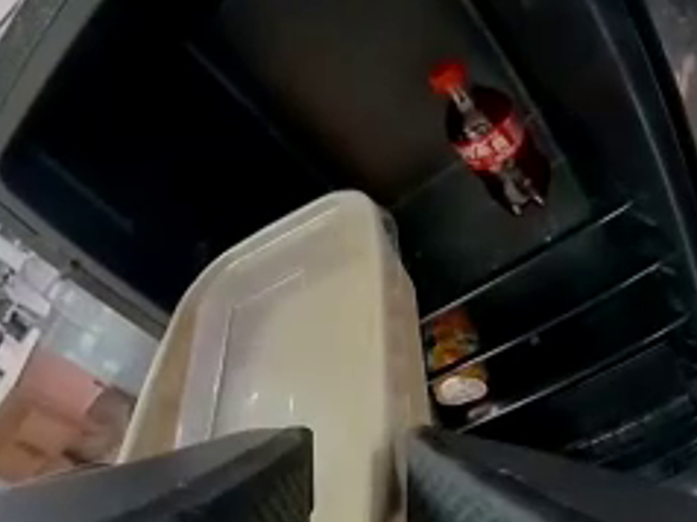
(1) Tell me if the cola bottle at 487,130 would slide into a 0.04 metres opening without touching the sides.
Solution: No
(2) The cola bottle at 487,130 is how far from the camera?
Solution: Roughly 377 millimetres
